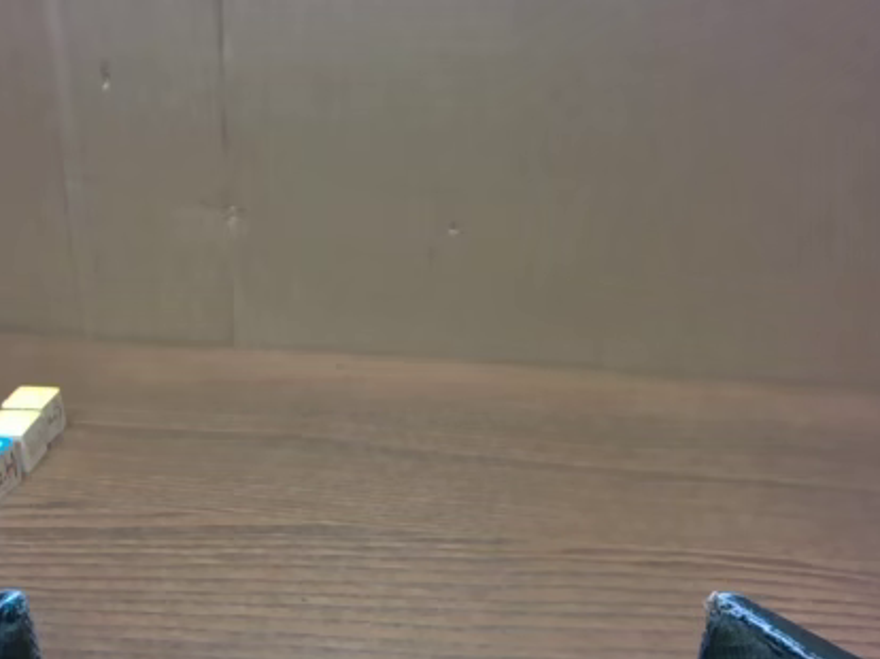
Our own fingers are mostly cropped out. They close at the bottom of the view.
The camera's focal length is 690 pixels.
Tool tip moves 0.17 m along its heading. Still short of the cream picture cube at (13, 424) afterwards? Yep.
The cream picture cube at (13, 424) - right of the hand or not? Nope.
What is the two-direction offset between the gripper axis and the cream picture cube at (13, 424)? Left by 0.227 m, then down by 0.138 m.
